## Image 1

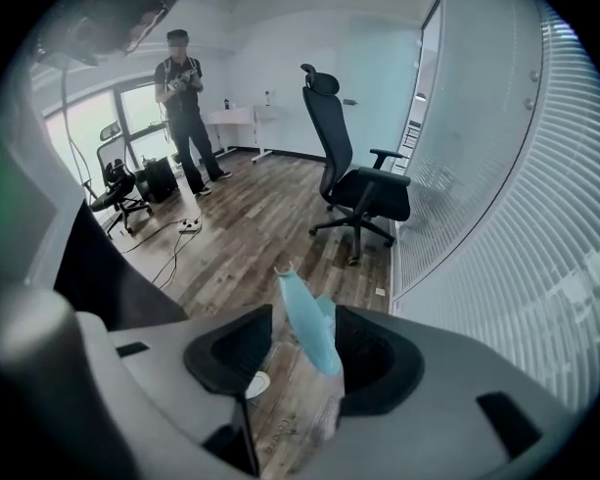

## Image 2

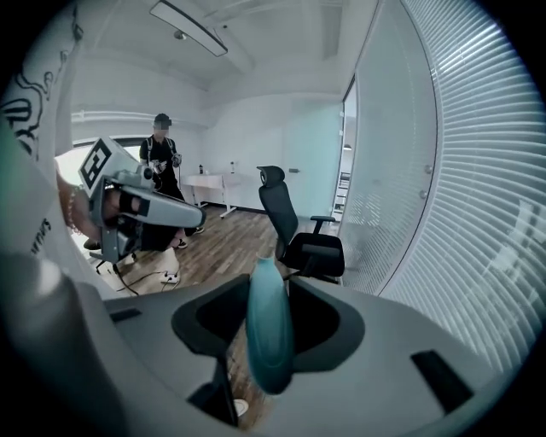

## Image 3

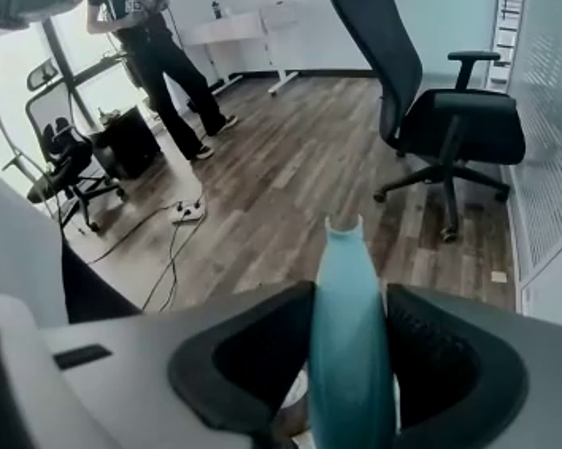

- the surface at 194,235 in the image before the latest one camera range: 2050 millimeters
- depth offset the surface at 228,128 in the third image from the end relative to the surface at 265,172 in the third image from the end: 503 millimeters
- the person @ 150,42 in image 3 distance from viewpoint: 1329 millimeters
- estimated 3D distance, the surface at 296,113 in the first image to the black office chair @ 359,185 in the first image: 2198 millimeters
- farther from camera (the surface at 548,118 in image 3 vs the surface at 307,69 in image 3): the surface at 307,69 in image 3
